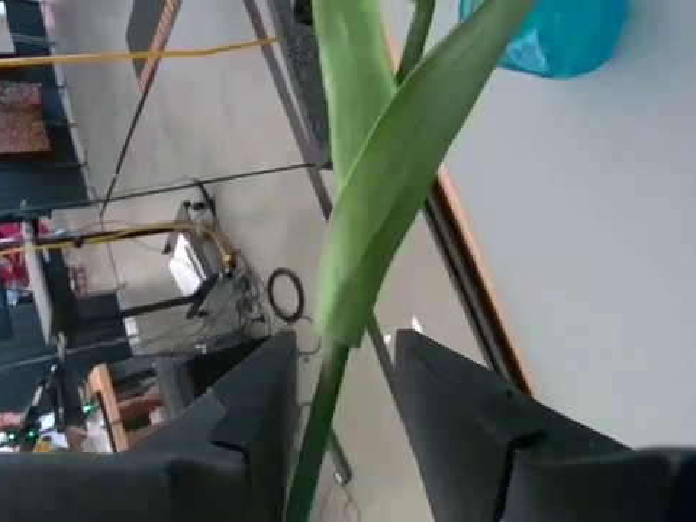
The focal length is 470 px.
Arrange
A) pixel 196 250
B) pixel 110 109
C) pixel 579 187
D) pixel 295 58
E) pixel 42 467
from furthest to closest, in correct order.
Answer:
pixel 110 109, pixel 196 250, pixel 295 58, pixel 579 187, pixel 42 467

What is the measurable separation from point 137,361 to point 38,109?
12.135ft

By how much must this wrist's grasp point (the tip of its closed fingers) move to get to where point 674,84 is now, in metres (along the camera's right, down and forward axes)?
(0.212, -0.136, 0.214)

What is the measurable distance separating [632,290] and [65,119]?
5.578 metres

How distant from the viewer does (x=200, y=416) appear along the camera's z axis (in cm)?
6.2

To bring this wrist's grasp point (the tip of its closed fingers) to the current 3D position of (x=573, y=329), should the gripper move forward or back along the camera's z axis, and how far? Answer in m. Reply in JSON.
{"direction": "forward", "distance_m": 0.292}

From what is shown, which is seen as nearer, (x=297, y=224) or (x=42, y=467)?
(x=42, y=467)

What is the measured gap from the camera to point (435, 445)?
9.1 centimetres

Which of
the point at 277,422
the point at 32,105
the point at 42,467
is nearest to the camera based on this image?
the point at 42,467

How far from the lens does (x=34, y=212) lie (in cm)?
218.0

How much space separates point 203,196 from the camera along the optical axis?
278.5 cm

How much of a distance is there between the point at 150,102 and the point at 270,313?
74.68 inches

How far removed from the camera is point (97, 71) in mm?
3961

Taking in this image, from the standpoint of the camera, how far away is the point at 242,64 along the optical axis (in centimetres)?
227.1

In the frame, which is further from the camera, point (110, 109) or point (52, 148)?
point (52, 148)

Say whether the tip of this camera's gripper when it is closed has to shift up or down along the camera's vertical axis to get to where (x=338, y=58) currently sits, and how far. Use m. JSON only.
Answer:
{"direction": "up", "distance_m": 0.066}

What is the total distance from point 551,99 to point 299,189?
1.754 m

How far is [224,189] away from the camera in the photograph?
262.7cm

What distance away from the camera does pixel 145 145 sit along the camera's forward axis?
3454 mm

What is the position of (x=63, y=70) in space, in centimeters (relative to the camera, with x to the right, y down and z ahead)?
(-308.0, -206.2, 483.8)

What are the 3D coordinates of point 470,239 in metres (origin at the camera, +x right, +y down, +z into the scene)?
(0.117, -0.020, 0.465)

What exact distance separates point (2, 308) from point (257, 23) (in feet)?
5.763

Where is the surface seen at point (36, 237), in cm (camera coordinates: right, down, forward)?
(-151.7, -11.7, 217.0)

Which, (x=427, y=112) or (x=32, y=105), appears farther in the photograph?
(x=32, y=105)

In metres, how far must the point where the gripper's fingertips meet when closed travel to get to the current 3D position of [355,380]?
1.965

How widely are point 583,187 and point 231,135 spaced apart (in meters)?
2.325

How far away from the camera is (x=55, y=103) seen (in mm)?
4669
